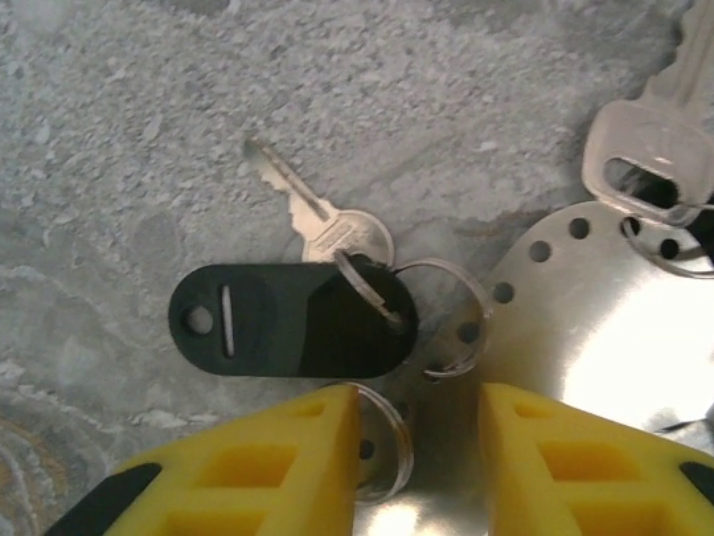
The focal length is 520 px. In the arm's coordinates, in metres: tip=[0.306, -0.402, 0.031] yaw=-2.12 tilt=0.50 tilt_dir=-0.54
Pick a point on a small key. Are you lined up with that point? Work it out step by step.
Small key: at (304, 208)
Where the gripper would land: (417, 401)
Error right in the image ≈ -0.022 m
Error up in the image ≈ 0.038 m
Image right, in the arm's axes = (cos(yaw), sin(yaw)) = (cos(-2.12), sin(-2.12)) = (-0.522, -0.853)
Image up, in the arm's axes = (-sin(yaw), cos(yaw)) = (0.853, -0.522)
Move = error right × image right + error up × image up = -0.022 × (-0.522, -0.853) + 0.038 × (0.853, -0.522) = (0.044, -0.001) m
Goal = tip + move = (0.306, -0.402) + (0.044, -0.001) = (0.350, -0.403) m
Distance to move = √(0.044² + (-0.001)²) = 0.044 m
Lined up (within 0.02 m)? 0.044 ≥ 0.02, so no
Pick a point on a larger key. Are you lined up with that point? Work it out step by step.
Larger key: at (657, 131)
Where the gripper would land: (417, 401)
Error right in the image ≈ 0.048 m
Error up in the image ≈ 0.053 m
Image right, in the arm's axes = (cos(yaw), sin(yaw)) = (cos(-2.12), sin(-2.12)) = (-0.522, -0.853)
Image up, in the arm's axes = (-sin(yaw), cos(yaw)) = (0.853, -0.522)
Move = error right × image right + error up × image up = 0.048 × (-0.522, -0.853) + 0.053 × (0.853, -0.522) = (0.020, -0.069) m
Goal = tip + move = (0.306, -0.402) + (0.020, -0.069) = (0.326, -0.471) m
Distance to move = √(0.020² + (-0.069)²) = 0.072 m
Lined up (within 0.02 m)? 0.072 ≥ 0.02, so no
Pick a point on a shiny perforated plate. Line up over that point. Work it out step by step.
Shiny perforated plate: at (615, 338)
Where the gripper would land: (417, 401)
Error right in the image ≈ 0.038 m
Error up in the image ≈ 0.013 m
Image right, in the arm's axes = (cos(yaw), sin(yaw)) = (cos(-2.12), sin(-2.12)) = (-0.522, -0.853)
Image up, in the arm's axes = (-sin(yaw), cos(yaw)) = (0.853, -0.522)
Move = error right × image right + error up × image up = 0.038 × (-0.522, -0.853) + 0.013 × (0.853, -0.522) = (-0.009, -0.039) m
Goal = tip + move = (0.306, -0.402) + (-0.009, -0.039) = (0.297, -0.441) m
Distance to move = √((-0.009)² + (-0.039)²) = 0.040 m
Lined up already (within 0.02 m)? 0.040 ≥ 0.02, so no
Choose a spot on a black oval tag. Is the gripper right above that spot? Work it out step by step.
Black oval tag: at (291, 322)
Where the gripper would land: (417, 401)
Error right in the image ≈ -0.024 m
Error up in the image ≈ 0.016 m
Image right, in the arm's axes = (cos(yaw), sin(yaw)) = (cos(-2.12), sin(-2.12)) = (-0.522, -0.853)
Image up, in the arm's axes = (-sin(yaw), cos(yaw)) = (0.853, -0.522)
Move = error right × image right + error up × image up = -0.024 × (-0.522, -0.853) + 0.016 × (0.853, -0.522) = (0.026, 0.012) m
Goal = tip + move = (0.306, -0.402) + (0.026, 0.012) = (0.332, -0.390) m
Distance to move = √(0.026² + 0.012²) = 0.029 m
Lined up (within 0.02 m)? 0.029 ≥ 0.02, so no
